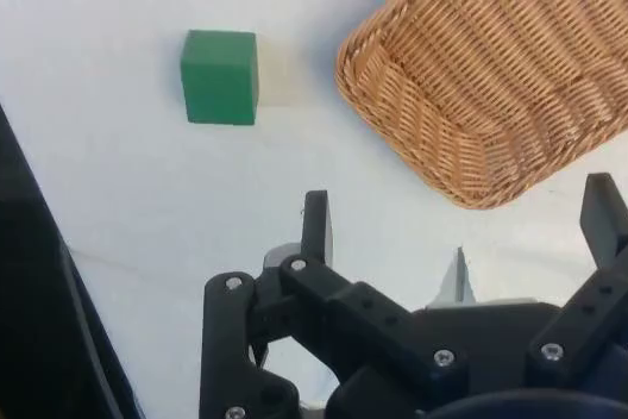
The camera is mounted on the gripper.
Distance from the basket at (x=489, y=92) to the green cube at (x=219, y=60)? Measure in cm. Around 20.7 cm.
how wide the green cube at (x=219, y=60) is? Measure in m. Around 0.053 m.
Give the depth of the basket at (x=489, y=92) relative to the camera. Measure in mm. Around 568 mm.
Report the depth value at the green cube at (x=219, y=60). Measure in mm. Around 515 mm.
